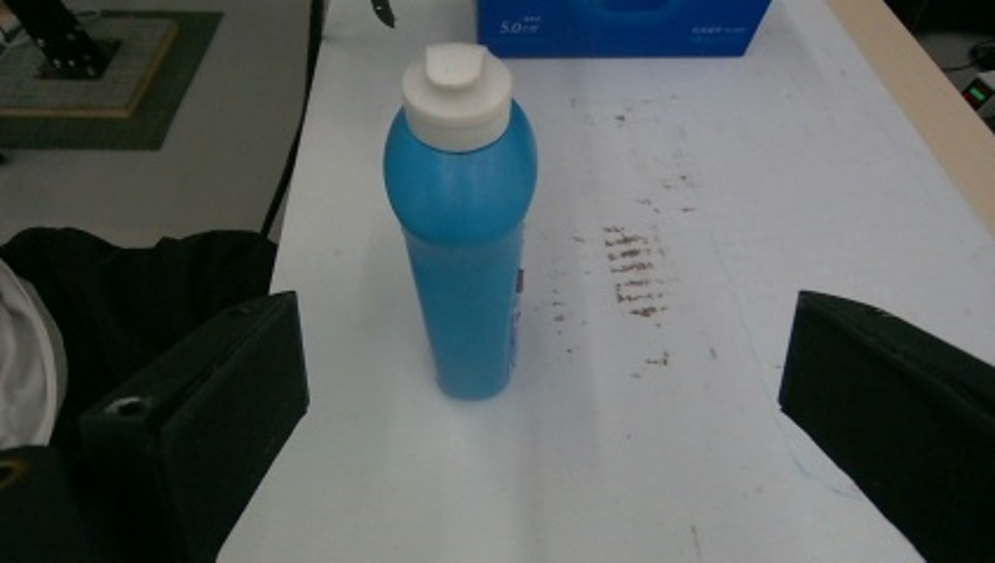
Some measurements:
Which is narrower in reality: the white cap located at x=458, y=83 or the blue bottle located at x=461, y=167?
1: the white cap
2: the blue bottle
1
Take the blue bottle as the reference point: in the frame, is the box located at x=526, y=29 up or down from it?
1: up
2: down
1
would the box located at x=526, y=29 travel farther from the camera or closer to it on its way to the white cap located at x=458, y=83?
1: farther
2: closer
2
